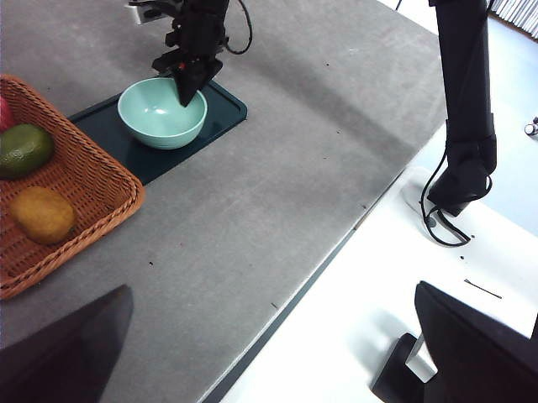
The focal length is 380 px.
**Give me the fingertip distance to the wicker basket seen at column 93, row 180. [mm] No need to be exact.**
It's 431 mm.

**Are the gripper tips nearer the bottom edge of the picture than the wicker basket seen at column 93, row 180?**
Yes.

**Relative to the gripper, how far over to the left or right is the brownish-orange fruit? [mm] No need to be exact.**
Close to 251 mm to the left.

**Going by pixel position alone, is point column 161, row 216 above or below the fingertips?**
In the frame, point column 161, row 216 is above the fingertips.

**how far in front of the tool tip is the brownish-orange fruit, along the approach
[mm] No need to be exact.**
Approximately 281 mm.

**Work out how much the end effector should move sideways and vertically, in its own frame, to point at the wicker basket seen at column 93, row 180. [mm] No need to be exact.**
Shift 230 mm to the left and 72 mm down.

